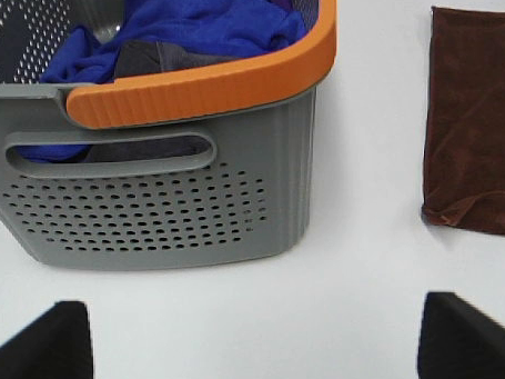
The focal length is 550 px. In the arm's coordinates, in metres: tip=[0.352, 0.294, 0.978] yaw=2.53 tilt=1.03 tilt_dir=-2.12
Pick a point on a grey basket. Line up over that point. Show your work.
Grey basket: pixel (164, 160)
Spot straight below the gripper: below the image
Error right in the image: about -0.062 m
Error up in the image: about 0.164 m
Image right, in the arm's axes = (cos(yaw), sin(yaw)) = (cos(2.53), sin(2.53)) = (-0.819, 0.574)
Image up, in the arm's axes = (-sin(yaw), cos(yaw)) = (-0.574, -0.819)
Move = error right * image right + error up * image up = -0.062 * (-0.819, 0.574) + 0.164 * (-0.574, -0.819) = (-0.043, -0.170) m
Target = tip + move = (0.352, 0.294) + (-0.043, -0.170) = (0.309, 0.124) m
Distance to move = sqrt((-0.043)^2 + (-0.170)^2) = 0.175 m
Lined up already (within 0.02 m)? 0.175 >= 0.02, so no
